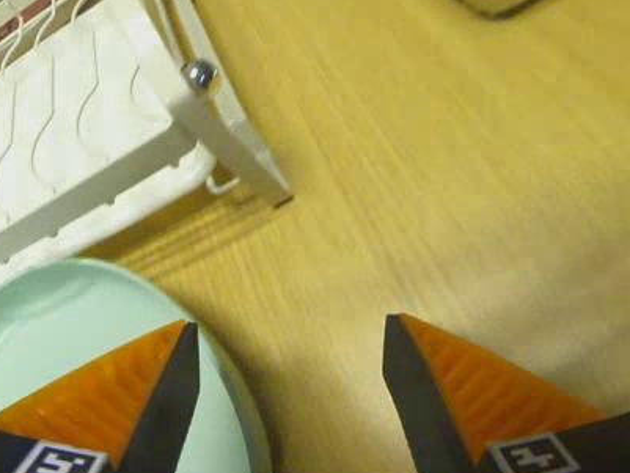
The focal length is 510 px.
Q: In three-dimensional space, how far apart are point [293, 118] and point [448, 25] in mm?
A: 103 mm
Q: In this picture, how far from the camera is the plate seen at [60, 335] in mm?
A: 244 mm
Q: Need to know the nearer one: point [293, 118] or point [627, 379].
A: Point [627, 379]
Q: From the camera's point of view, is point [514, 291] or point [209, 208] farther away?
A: Point [209, 208]
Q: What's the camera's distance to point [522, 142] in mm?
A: 204 mm
